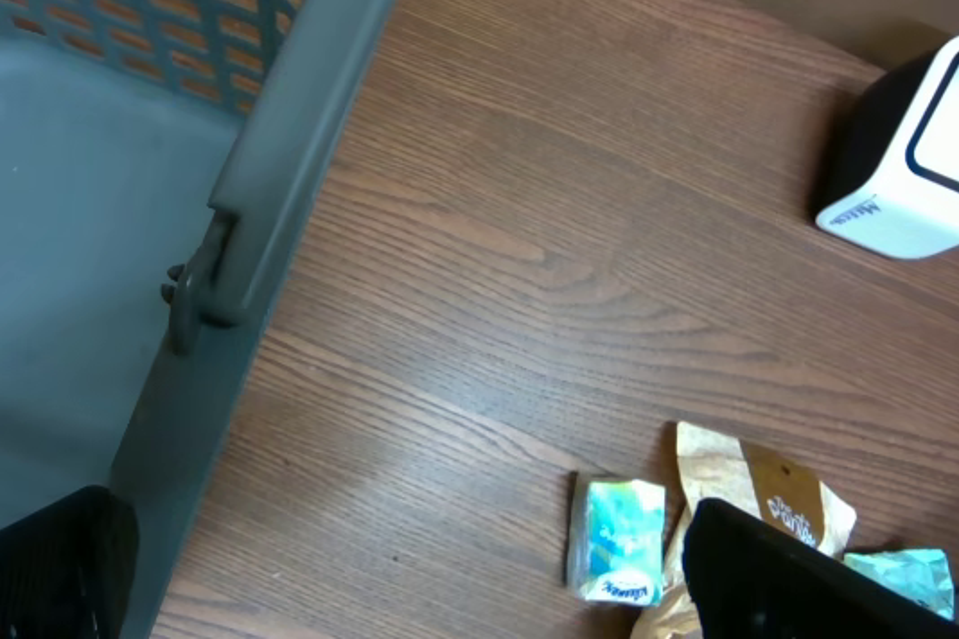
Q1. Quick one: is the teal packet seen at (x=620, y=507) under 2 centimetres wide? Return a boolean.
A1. false

